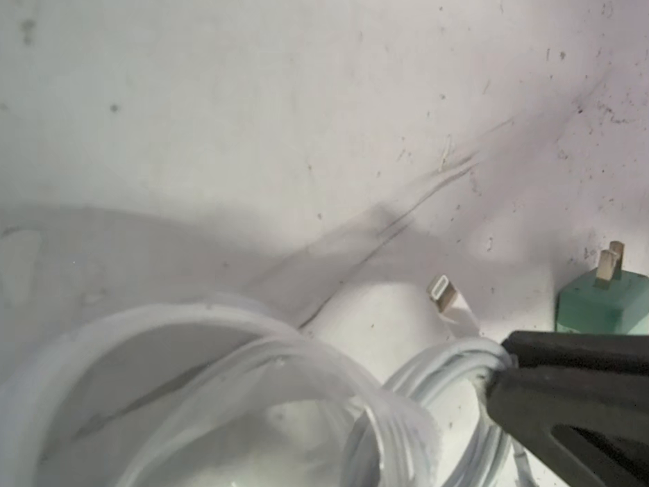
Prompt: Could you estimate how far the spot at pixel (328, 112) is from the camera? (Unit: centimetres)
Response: 10 centimeters

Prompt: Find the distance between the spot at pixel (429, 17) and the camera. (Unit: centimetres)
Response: 12 centimeters

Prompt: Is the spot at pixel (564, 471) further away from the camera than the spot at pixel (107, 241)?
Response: yes

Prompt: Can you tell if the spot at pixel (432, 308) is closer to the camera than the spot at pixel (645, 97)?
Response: yes

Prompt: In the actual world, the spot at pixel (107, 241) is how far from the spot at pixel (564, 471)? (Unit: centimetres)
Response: 11 centimeters

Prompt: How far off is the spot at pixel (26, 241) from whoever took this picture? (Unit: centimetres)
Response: 8 centimeters

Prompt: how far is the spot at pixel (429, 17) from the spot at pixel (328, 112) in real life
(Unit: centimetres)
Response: 4 centimeters

